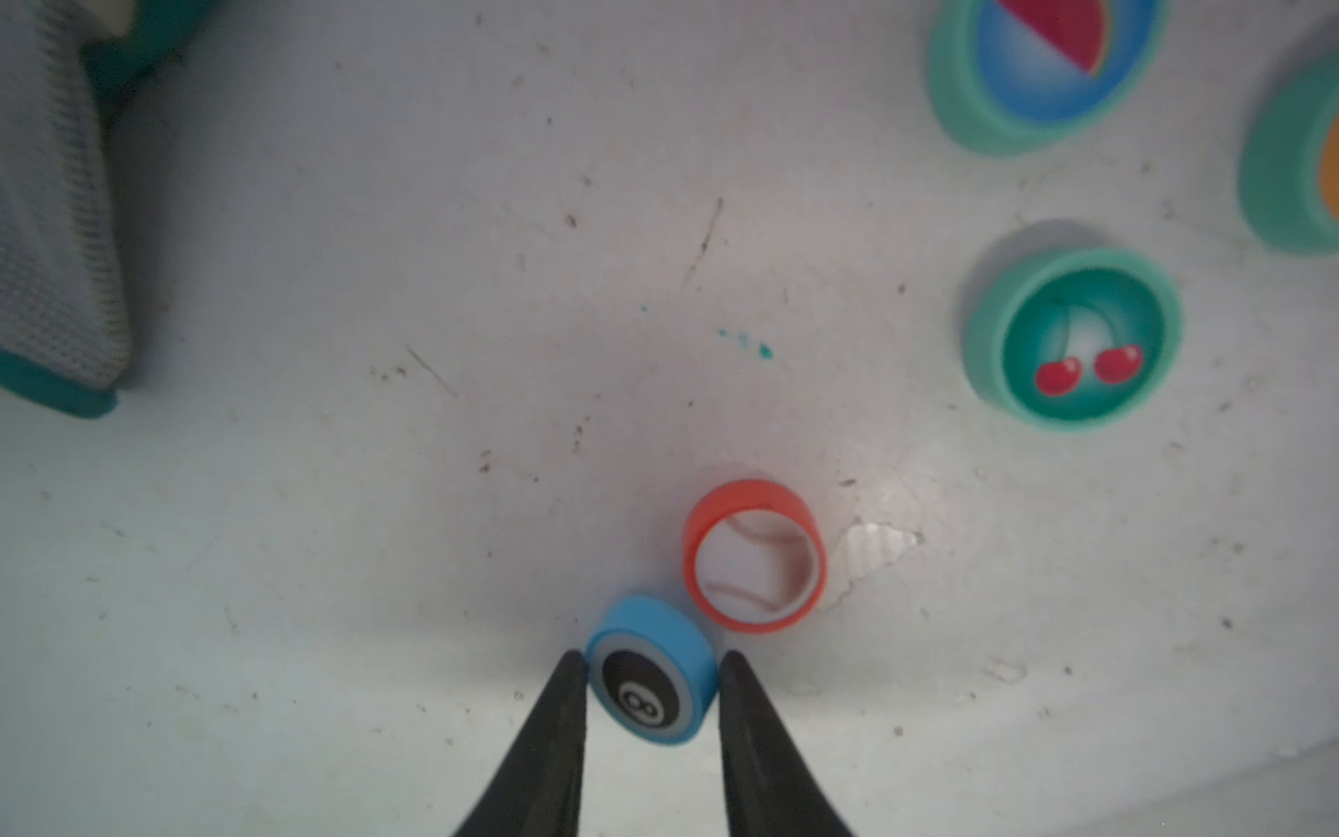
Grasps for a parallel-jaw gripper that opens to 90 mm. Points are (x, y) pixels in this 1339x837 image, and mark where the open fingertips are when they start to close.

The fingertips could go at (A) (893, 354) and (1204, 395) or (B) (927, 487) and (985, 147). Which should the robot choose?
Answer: A

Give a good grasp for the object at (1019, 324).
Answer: [[999, 481], [1127, 167]]

